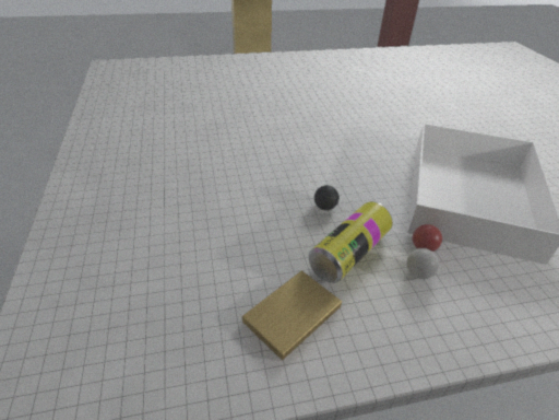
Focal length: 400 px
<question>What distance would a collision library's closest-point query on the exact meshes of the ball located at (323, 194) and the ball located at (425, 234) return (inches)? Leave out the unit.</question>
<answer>4.7</answer>
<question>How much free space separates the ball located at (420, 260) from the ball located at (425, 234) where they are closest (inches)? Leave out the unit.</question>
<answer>0.5</answer>
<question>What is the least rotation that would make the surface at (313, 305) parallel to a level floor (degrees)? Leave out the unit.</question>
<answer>0</answer>
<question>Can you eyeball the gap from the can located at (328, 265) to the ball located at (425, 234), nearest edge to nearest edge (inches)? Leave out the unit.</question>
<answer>1.2</answer>
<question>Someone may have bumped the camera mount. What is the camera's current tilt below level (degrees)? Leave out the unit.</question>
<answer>41</answer>
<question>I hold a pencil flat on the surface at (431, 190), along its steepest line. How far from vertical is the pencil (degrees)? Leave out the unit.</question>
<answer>90</answer>
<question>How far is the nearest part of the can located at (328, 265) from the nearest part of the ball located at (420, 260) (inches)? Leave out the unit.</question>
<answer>1.7</answer>
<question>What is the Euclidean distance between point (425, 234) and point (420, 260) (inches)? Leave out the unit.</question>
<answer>2.0</answer>
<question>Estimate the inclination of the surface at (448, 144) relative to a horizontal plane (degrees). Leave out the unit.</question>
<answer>90</answer>
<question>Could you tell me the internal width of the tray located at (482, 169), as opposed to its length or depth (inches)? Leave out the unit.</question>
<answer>7.3</answer>
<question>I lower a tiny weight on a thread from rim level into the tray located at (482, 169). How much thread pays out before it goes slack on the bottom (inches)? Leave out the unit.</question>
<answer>2.1</answer>
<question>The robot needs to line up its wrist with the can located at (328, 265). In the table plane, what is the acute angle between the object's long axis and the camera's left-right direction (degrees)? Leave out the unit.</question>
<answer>49</answer>
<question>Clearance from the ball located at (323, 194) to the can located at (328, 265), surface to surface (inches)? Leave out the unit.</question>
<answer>1.5</answer>
